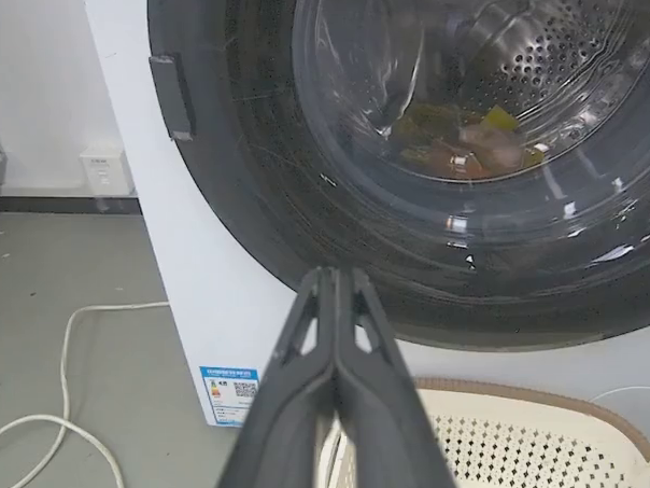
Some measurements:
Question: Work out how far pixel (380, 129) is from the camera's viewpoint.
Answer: 454 mm

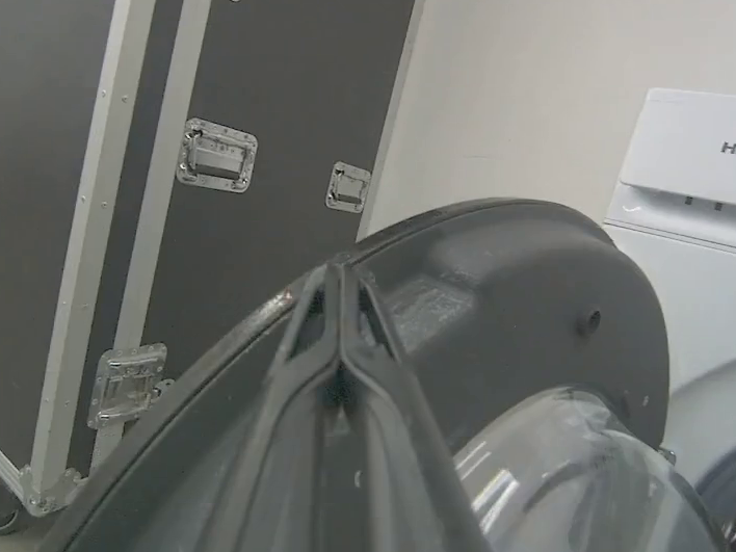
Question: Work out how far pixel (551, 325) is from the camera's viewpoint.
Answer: 218 mm

